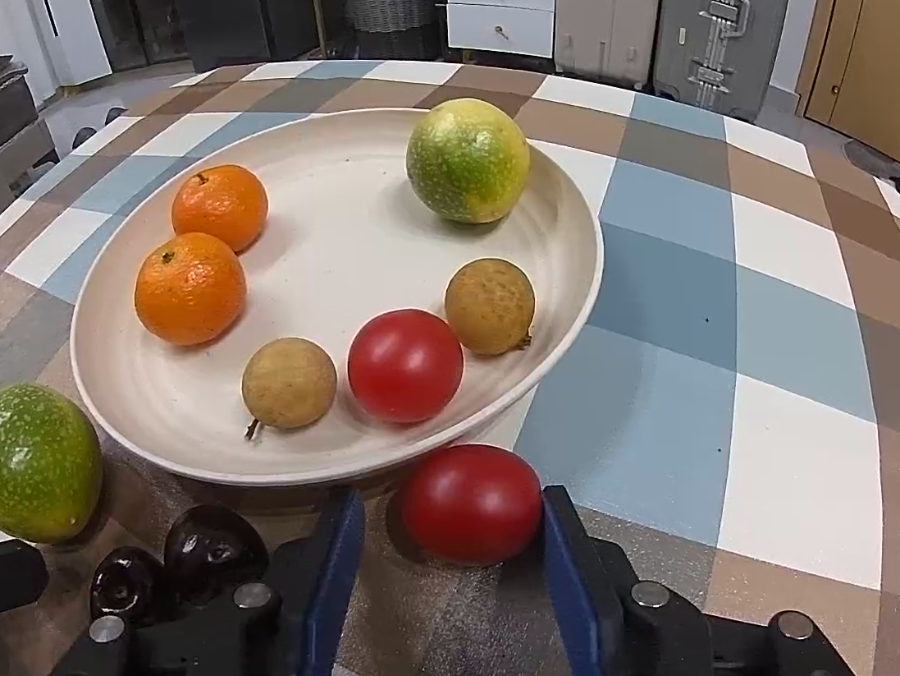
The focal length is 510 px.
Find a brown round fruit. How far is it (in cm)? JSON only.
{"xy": [488, 296], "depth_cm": 16.0}
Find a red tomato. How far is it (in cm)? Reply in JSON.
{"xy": [406, 359], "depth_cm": 14.1}
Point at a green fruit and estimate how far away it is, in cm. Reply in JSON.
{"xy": [470, 155], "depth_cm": 18.8}
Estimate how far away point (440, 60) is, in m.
1.71
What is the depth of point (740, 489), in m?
0.14
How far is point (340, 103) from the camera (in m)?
0.34
